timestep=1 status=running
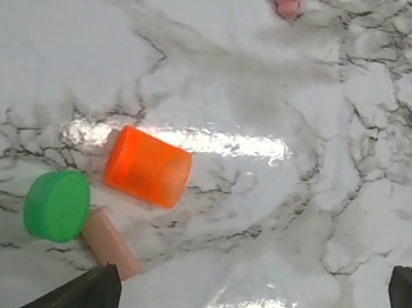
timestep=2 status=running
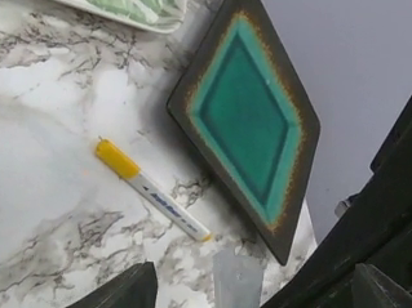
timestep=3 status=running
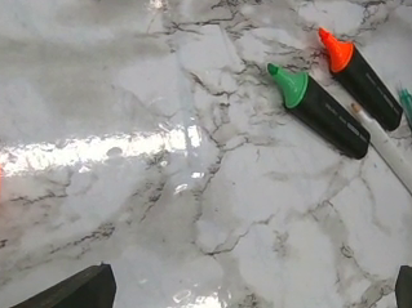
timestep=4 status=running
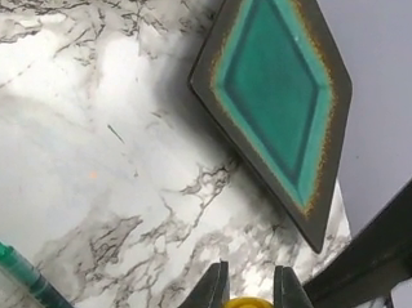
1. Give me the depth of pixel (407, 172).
The depth at pixel (407, 172) is 535 mm.
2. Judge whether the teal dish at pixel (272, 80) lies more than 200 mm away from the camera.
yes
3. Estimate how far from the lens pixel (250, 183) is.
The z-distance from the camera to pixel (250, 183) is 389 mm.
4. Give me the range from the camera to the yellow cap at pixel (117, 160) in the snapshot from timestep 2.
From the look of it, the yellow cap at pixel (117, 160) in the snapshot from timestep 2 is 344 mm from the camera.
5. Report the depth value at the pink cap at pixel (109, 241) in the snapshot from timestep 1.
The depth of the pink cap at pixel (109, 241) in the snapshot from timestep 1 is 210 mm.
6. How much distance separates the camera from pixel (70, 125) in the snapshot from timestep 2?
The distance from the camera to pixel (70, 125) in the snapshot from timestep 2 is 329 mm.
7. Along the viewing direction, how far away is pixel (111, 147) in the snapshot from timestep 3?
Seen from the camera, pixel (111, 147) in the snapshot from timestep 3 lies at a depth of 252 mm.
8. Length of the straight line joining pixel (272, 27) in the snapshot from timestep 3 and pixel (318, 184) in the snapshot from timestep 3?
The Euclidean distance from pixel (272, 27) in the snapshot from timestep 3 to pixel (318, 184) in the snapshot from timestep 3 measures 105 mm.
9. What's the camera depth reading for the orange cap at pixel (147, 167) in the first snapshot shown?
The orange cap at pixel (147, 167) in the first snapshot shown lies at roughly 214 mm from the camera.
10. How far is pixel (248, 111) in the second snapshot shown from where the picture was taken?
The range from the camera to pixel (248, 111) in the second snapshot shown is 496 mm.
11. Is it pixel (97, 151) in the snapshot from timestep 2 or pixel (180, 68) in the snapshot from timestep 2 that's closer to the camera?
The nearer to the camera, of pixel (97, 151) in the snapshot from timestep 2 and pixel (180, 68) in the snapshot from timestep 2, is pixel (97, 151) in the snapshot from timestep 2.
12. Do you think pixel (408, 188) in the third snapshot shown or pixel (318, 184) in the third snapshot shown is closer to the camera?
Of pixel (408, 188) in the third snapshot shown and pixel (318, 184) in the third snapshot shown, the shallower in depth is pixel (318, 184) in the third snapshot shown.
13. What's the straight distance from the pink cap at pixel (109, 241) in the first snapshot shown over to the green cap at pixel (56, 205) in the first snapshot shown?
From the pink cap at pixel (109, 241) in the first snapshot shown to the green cap at pixel (56, 205) in the first snapshot shown it is 37 mm.
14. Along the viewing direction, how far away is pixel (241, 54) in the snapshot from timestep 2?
Measured from the camera, pixel (241, 54) in the snapshot from timestep 2 is 502 mm away.
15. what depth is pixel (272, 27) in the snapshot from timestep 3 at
Looking through the camera, pixel (272, 27) in the snapshot from timestep 3 is about 331 mm away.
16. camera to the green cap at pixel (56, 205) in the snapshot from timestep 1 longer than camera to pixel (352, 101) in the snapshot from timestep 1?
no
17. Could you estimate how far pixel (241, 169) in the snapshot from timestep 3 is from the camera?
Pixel (241, 169) in the snapshot from timestep 3 lies at roughly 294 mm from the camera.
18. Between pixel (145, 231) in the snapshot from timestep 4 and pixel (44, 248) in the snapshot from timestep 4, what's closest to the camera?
Of the two, pixel (145, 231) in the snapshot from timestep 4 and pixel (44, 248) in the snapshot from timestep 4, the one nearest the camera is pixel (44, 248) in the snapshot from timestep 4.
